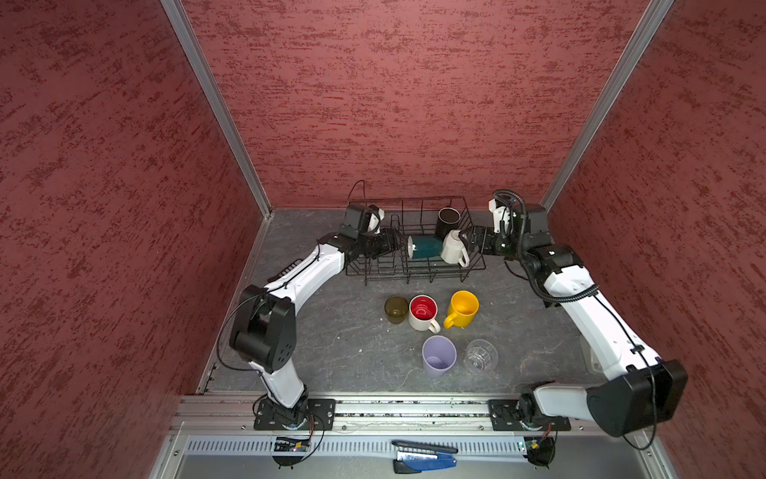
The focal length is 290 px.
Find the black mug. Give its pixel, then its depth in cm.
(446, 216), 105.3 cm
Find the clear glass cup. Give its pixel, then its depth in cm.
(481, 356), 84.9 cm
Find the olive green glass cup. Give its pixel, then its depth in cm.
(395, 307), 87.8 cm
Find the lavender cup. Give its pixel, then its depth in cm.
(439, 353), 77.5 cm
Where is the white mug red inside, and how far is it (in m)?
(423, 310), 0.935 m
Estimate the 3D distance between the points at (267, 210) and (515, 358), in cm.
109.9
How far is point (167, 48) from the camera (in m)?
0.726
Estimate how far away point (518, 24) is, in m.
0.756
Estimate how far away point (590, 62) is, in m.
0.836
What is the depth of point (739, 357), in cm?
56.4
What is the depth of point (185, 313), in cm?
78.2
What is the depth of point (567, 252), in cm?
54.5
